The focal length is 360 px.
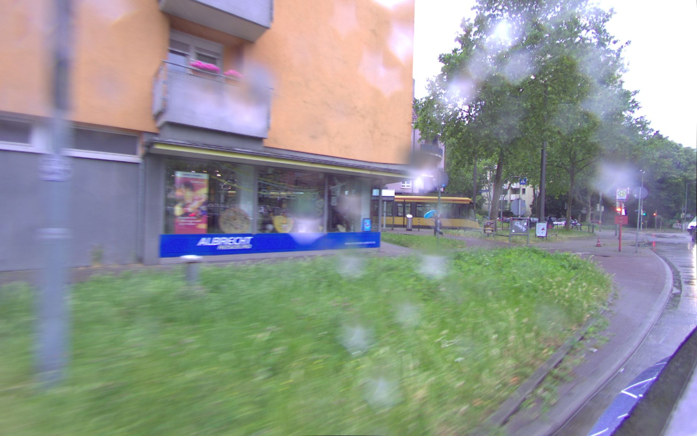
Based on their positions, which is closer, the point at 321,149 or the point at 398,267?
the point at 398,267

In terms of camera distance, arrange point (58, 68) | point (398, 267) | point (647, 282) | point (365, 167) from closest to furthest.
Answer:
1. point (58, 68)
2. point (398, 267)
3. point (647, 282)
4. point (365, 167)

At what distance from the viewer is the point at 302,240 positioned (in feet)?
36.1

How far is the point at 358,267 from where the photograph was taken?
6.89 meters

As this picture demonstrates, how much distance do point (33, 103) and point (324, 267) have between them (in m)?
6.76

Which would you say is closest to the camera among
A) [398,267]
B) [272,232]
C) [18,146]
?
[398,267]

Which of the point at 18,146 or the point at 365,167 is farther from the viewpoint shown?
the point at 365,167

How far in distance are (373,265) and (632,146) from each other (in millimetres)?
33740

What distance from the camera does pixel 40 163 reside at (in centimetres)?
746

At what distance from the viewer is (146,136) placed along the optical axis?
8574mm

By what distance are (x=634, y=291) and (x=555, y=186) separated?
124 ft

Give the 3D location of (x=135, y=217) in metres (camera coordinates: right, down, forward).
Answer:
(-4.92, 0.09, 8.54)

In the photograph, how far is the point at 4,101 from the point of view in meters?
7.08

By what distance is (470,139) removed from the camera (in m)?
22.6

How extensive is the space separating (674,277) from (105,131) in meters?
14.7

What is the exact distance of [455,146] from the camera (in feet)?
77.1

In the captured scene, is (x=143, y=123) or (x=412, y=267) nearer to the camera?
(x=412, y=267)

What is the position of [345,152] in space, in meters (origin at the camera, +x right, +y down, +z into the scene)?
(0.05, -2.00, 12.17)

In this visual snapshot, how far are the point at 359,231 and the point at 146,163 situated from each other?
7116mm

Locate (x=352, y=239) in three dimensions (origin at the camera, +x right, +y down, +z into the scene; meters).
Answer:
(0.29, 0.83, 12.20)

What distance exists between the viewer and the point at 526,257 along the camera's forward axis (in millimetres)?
9828

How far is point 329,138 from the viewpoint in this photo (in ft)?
38.7

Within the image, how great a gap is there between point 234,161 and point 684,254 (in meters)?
20.2
